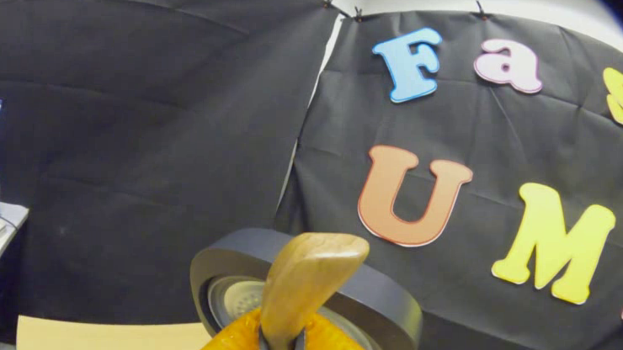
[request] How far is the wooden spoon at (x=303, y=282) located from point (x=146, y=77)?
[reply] Around 1.159 m, point to point.
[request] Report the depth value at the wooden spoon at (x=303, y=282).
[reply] About 0.090 m from the camera.
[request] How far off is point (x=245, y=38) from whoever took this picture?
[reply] Roughly 0.928 m from the viewpoint.
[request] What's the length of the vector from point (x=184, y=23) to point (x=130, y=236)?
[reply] My estimate is 1.100 m.
